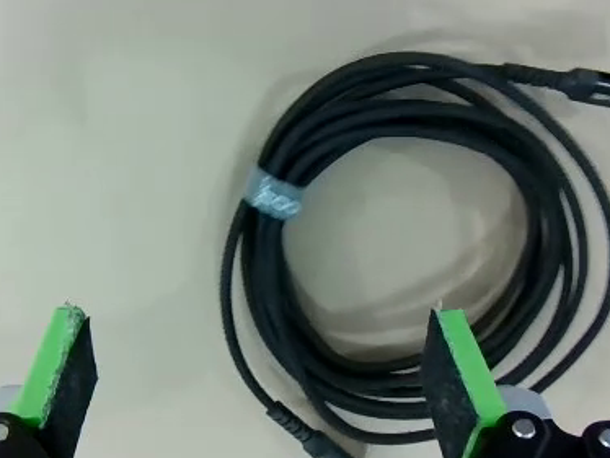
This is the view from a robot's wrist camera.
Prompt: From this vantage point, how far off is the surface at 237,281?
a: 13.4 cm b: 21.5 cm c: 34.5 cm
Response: b

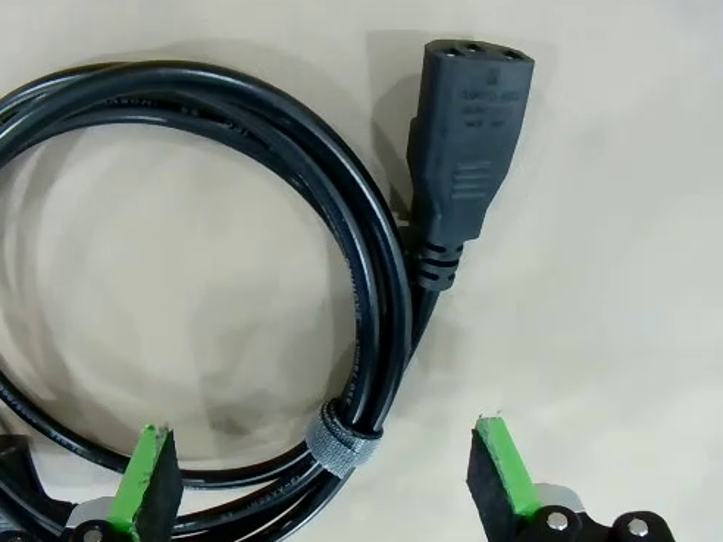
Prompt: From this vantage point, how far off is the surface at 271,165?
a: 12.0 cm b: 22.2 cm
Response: a

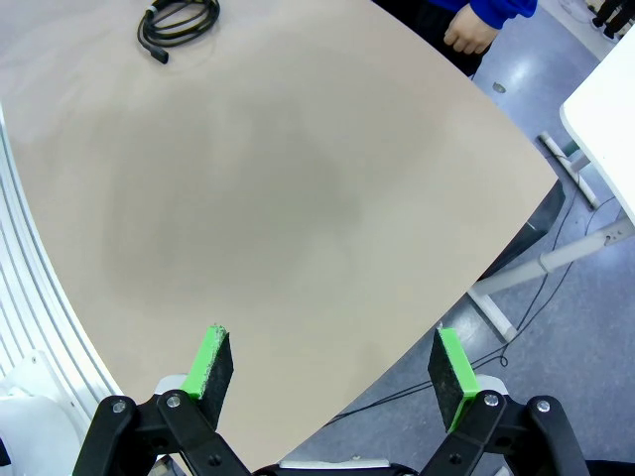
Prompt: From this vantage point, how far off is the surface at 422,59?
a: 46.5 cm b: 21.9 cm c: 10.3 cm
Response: a

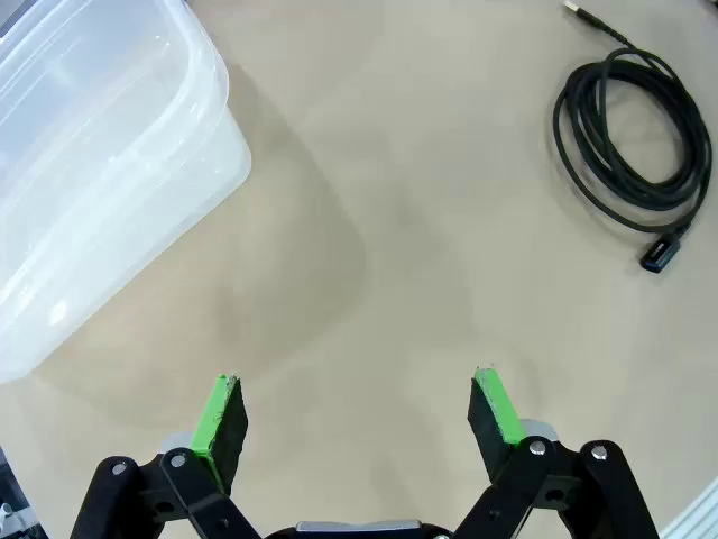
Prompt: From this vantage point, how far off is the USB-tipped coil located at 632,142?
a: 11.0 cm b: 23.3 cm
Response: b

